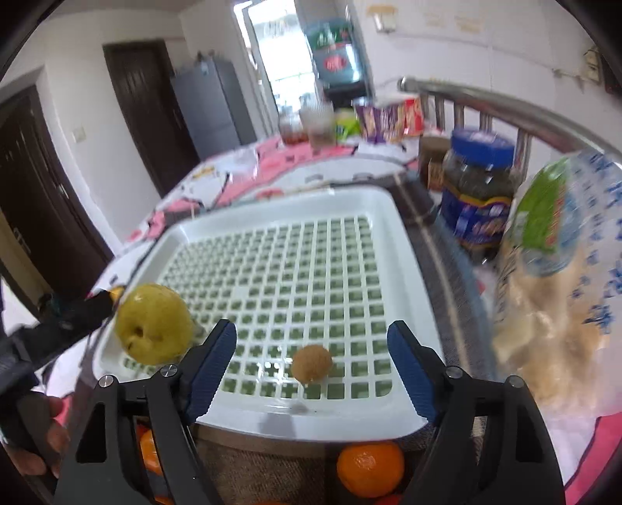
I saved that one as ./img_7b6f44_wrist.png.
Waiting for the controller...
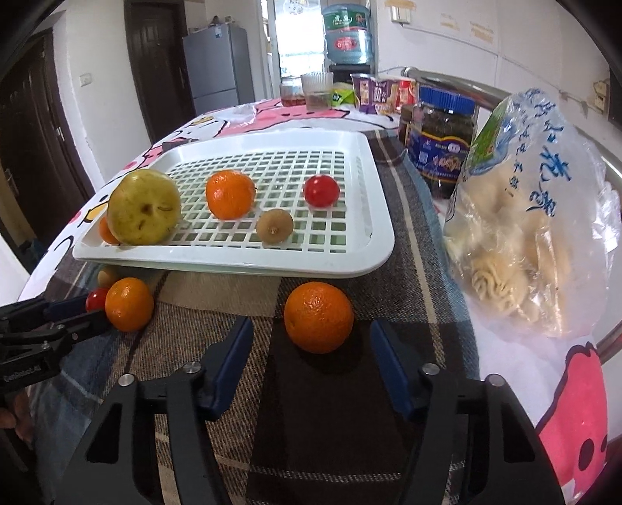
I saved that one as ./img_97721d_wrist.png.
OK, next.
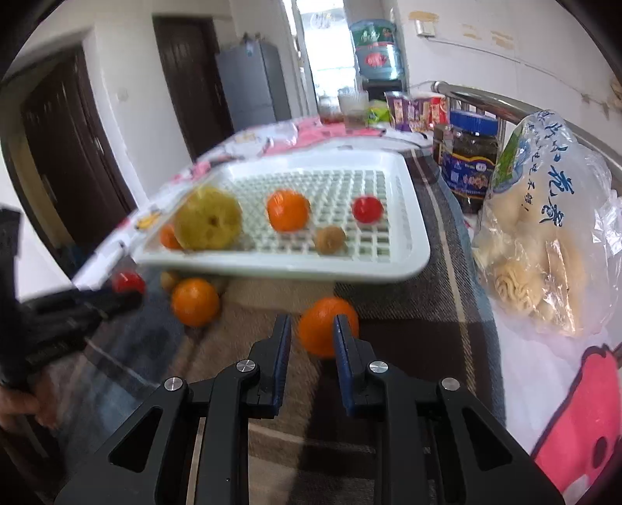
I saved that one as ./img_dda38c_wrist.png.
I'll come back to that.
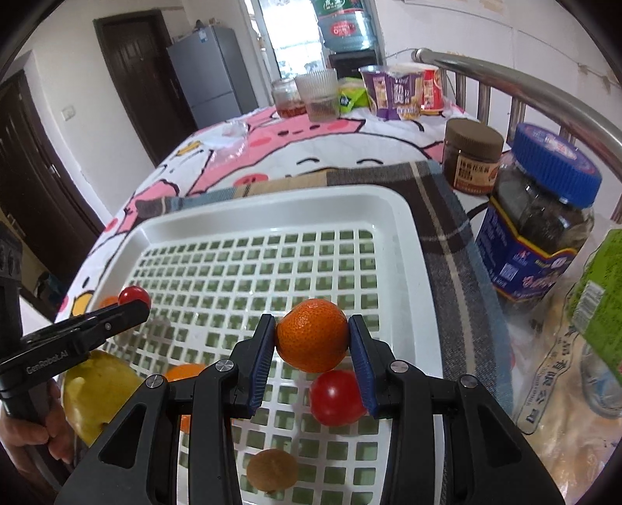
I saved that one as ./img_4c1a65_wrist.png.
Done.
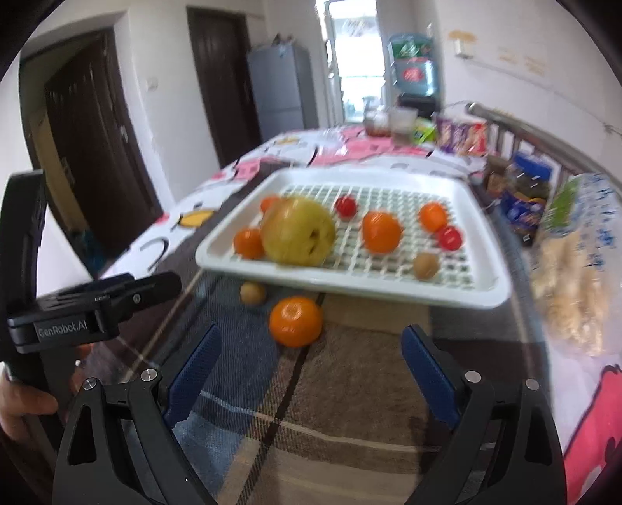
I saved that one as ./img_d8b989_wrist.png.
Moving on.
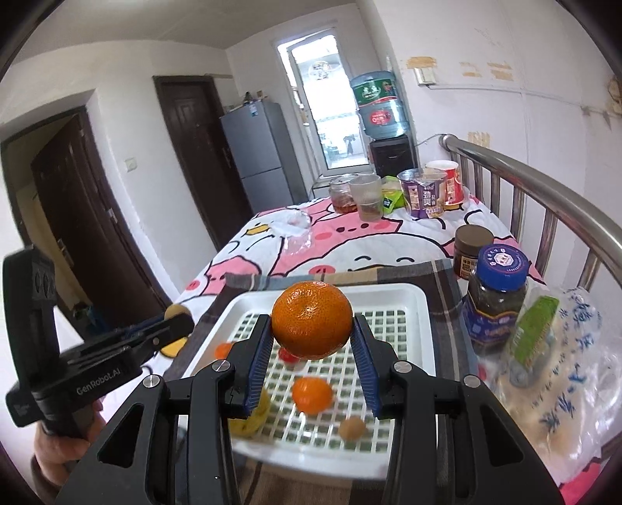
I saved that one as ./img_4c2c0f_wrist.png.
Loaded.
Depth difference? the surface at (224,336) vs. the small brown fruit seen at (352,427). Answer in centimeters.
18.0 centimetres

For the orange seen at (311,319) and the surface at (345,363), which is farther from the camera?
the surface at (345,363)

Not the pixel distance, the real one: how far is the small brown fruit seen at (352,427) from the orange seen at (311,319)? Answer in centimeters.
15.6 centimetres

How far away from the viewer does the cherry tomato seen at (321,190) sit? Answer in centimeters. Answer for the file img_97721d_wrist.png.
18.9 centimetres

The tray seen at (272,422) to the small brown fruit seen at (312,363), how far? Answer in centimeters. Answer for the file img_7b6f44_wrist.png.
4.4 centimetres

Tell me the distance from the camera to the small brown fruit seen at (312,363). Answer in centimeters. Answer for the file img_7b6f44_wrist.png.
13.6 centimetres

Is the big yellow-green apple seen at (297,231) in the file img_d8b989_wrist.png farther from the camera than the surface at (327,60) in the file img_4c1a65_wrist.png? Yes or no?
no

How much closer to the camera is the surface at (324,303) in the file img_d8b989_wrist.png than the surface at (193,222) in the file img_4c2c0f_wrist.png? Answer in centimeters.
162.3 centimetres

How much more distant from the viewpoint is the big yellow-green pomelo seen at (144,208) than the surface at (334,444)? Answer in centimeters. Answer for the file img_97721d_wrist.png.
6.0 centimetres

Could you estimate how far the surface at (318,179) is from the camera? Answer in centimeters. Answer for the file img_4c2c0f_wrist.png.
302.0 centimetres

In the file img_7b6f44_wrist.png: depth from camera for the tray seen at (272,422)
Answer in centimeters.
10.8 centimetres

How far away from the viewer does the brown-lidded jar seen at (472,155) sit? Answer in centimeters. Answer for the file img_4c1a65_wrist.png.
18.4 centimetres

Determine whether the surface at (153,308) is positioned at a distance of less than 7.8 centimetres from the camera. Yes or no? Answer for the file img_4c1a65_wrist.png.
no

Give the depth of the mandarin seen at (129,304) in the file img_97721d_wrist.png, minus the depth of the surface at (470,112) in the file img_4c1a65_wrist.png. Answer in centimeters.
-32.0 centimetres

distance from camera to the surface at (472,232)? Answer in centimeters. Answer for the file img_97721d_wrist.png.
13.8 centimetres

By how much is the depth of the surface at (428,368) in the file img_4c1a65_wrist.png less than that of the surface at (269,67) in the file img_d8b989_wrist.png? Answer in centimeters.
167.6 centimetres

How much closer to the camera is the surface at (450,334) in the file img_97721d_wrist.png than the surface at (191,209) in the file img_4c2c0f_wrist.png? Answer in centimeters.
170.4 centimetres

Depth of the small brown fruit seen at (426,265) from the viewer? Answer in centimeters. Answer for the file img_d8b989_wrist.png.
19.4 centimetres

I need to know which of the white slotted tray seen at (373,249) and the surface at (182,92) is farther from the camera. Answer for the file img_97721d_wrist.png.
the surface at (182,92)

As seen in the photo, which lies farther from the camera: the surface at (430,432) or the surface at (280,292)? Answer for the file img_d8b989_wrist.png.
the surface at (280,292)

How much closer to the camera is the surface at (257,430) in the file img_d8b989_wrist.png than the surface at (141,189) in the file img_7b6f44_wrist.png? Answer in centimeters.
135.0 centimetres

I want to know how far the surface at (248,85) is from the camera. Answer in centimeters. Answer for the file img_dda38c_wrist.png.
185.5 centimetres

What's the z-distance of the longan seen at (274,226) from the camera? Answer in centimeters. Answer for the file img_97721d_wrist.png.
16.3 centimetres

